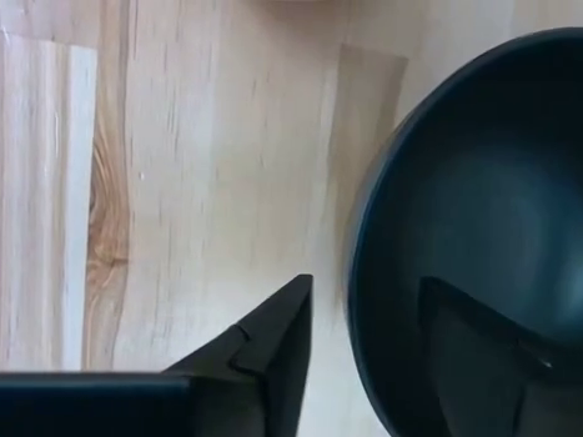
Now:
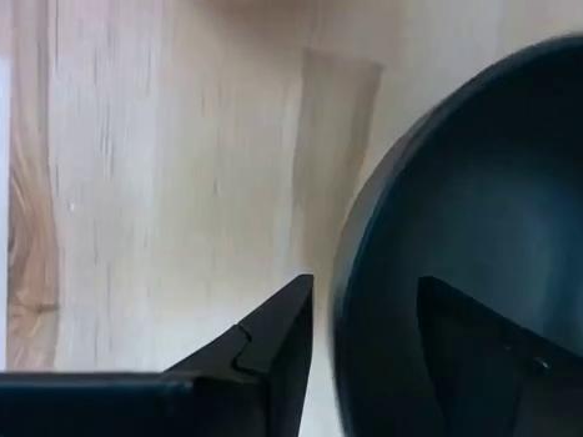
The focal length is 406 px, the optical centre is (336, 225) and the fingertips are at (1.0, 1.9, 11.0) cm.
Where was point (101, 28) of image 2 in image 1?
[171, 23]
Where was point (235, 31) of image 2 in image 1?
[282, 28]
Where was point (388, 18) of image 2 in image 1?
[413, 15]
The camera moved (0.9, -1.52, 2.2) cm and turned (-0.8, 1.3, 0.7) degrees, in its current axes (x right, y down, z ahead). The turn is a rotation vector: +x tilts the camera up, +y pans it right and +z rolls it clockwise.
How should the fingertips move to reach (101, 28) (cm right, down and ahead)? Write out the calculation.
Match in image 1: (171, 23)
Lens distortion: small
With the camera's turn undone = (171, 23) rotated by (0.8, -1.3, -0.7) degrees = (156, 16)
Shift in x = 156 - 101 = 55 px
Pixels from centre = 156 - 336 = -180 px
Depth = (focal length * move right - pixels from centre * move ahead) / shift = (406 * 0.9 - (-180) * 2.2) / 55 = (365.4 - (-396)) / 55 = 761.4 / 55 = 13.8 cm
Right of the camera ~ -8.1 cm
Down from the camera ~ -6.8 cm
From the fingertips = (right, down, depth) - fingertips = (-8.1, -6.8, 13.8) - (1.0, 1.9, 11.0) = (-9.1, -8.7, 2.8) cm
If I closed now, would that point be between the fingertips? no
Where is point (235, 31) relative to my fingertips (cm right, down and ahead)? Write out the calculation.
Match in image 1: (282, 28)
Lens distortion: small
With the camera's turn undone = (282, 28) rotated by (0.8, -1.3, -0.7) degrees = (270, 21)
Shift in x = 270 - 235 = 35 px
Pixels from centre = 270 - 336 = -66 px
Depth = (focal length * move right - pixels from centre * move ahead) / shift = (406 * 0.9 - (-66) * 2.2) / 35 = (365.4 - (-145.2)) / 35 = 510.6 / 35 = 14.6 cm
Right of the camera = (x - centre x) * depth / focal length = (235 - 336) * 14.6 / 406 = -3.6 cm
Down from the camera = (y - centre y) * depth / focal length = (31 - 225) * 14.6 / 406 = -7.0 cm
From the fingertips = (right, down, depth) - fingertips = (-3.6, -7.0, 14.6) - (1.0, 1.9, 11.0) = (-4.6, -8.9, 3.6) cm
If I closed now, would that point be between the fingertips? no
